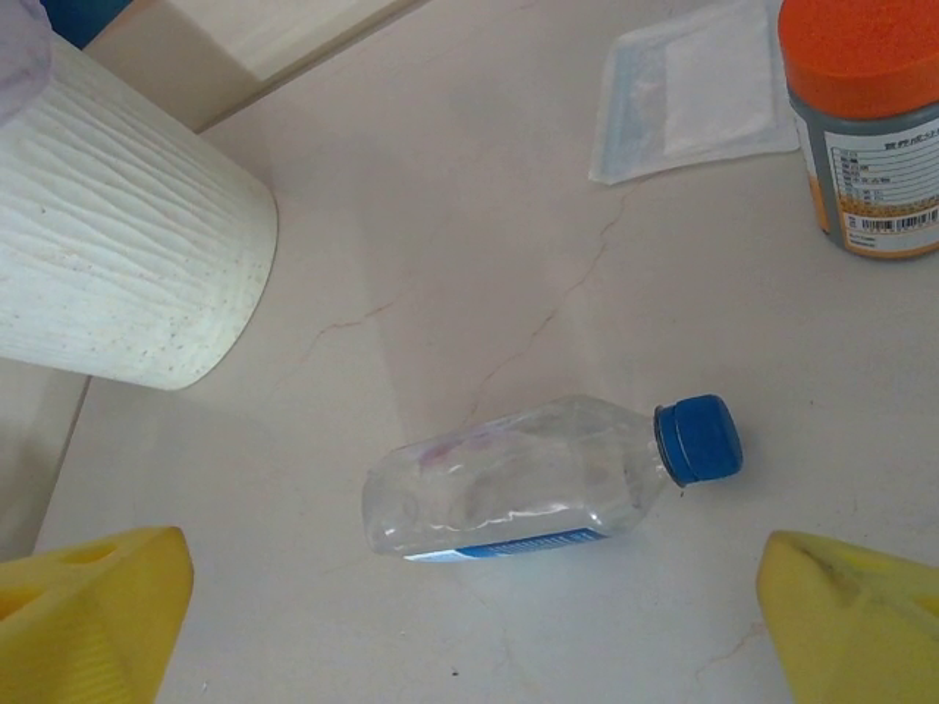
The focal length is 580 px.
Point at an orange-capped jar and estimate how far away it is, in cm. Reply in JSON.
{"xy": [861, 57], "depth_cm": 14.3}
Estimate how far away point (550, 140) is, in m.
0.345
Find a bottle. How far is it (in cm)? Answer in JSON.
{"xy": [568, 470], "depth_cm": 21.8}
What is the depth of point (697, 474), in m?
0.203
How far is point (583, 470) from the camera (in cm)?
21.5
